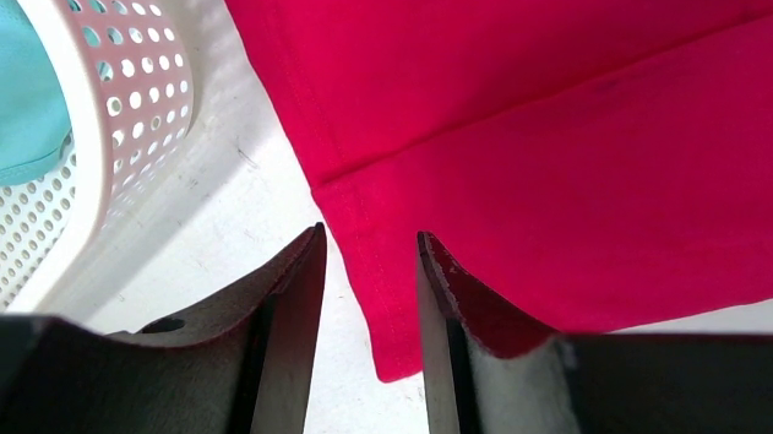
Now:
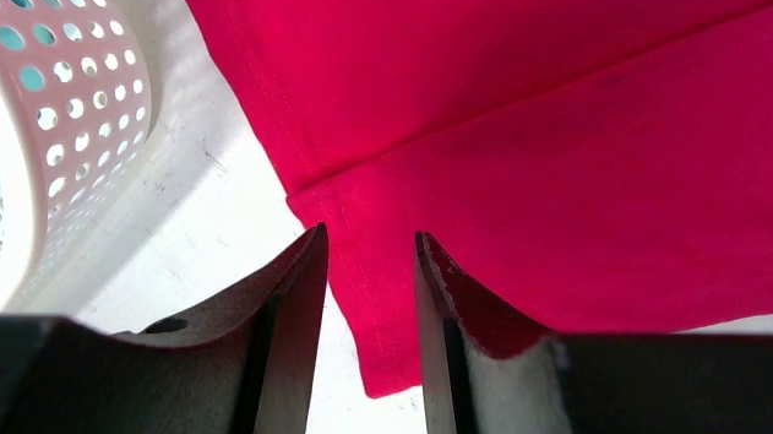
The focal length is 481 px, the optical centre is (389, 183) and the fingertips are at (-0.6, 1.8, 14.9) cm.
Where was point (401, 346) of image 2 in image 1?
[412, 333]
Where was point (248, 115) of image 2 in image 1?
[279, 116]
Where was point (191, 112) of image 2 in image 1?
[227, 112]
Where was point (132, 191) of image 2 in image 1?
[168, 185]
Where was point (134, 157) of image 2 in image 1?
[174, 152]
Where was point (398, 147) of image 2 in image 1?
[414, 145]
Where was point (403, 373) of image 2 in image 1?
[414, 357]
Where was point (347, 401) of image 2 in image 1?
[358, 391]
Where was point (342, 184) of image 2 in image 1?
[362, 179]
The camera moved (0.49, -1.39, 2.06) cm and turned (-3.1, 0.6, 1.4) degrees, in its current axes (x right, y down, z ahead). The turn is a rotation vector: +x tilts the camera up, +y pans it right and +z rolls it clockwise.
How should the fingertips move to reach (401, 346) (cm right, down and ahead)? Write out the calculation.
Match in image 1: (412, 333)
Lens distortion: small
With the camera's turn undone = (412, 333) rotated by (3.1, -0.6, -1.4) degrees = (410, 304)
Shift in y = 304 − 346 = -42 px
Pixels from centre = 304 − 183 = 121 px
Depth = (focal length × move down − pixels from centre × move ahead) ÷ shift = (481 × (-1.39) − 121 × 2.06) ÷ (-42) = (-668.59 − 249.26) ÷ (-42) = -917.85 ÷ (-42) = 21.9 cm
Right of the camera = (x − centre x) × depth ÷ focal length = (401 − 389) × 21.9 ÷ 481 = 0.5 cm
Down from the camera = (y − centre y) × depth ÷ focal length = (346 − 183) × 21.9 ÷ 481 = 7.4 cm
From the fingertips = (right, down, depth) − fingertips = (0.5, 7.4, 21.9) − (-0.6, 1.8, 14.9) = (1.1, 5.6, 7.0) cm
Between the fingers? no
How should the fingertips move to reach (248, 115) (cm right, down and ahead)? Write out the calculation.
Match in image 1: (279, 116)
Lens distortion: small
With the camera's turn undone = (279, 116) rotated by (3.1, -0.6, -1.4) degrees = (271, 92)
Shift in x = 271 − 248 = 23 px
Pixels from centre = 271 − 389 = -118 px
Depth = (focal length × move right − pixels from centre × move ahead) ÷ shift = (481 × 0.49 − (-118) × 2.06) ÷ 23 = (235.69 − (-243.08)) ÷ 23 = 478.77 ÷ 23 = 20.8 cm
Right of the camera = (x − centre x) × depth ÷ focal length = (248 − 389) × 20.8 ÷ 481 = -6.1 cm
Down from the camera = (y − centre y) × depth ÷ focal length = (115 − 183) × 20.8 ÷ 481 = -2.9 cm
From the fingertips = (right, down, depth) − fingertips = (-6.1, -2.9, 20.8) − (-0.6, 1.8, 14.9) = (-5.5, -4.7, 5.9) cm
Between the fingers? no
